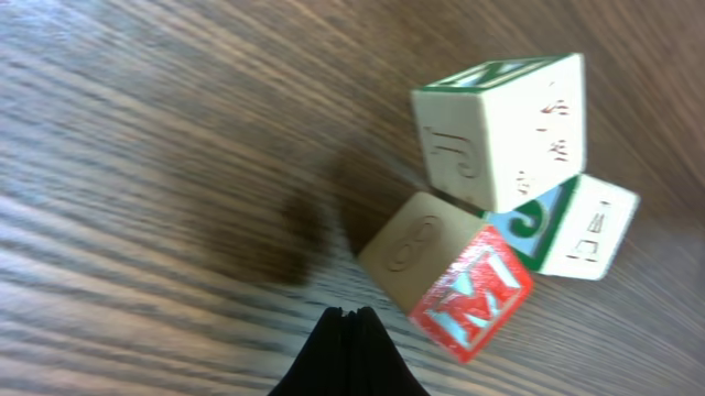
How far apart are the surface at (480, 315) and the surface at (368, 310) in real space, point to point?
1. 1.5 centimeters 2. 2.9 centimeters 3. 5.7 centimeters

2

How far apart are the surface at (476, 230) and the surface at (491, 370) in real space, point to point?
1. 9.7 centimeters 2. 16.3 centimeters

1

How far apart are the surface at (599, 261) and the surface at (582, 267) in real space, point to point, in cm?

0.8 centimeters.

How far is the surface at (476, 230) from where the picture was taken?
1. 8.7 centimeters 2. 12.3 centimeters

1

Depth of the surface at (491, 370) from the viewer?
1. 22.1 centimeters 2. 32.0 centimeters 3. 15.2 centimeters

3

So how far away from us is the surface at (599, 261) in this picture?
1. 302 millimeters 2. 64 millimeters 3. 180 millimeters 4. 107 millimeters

4

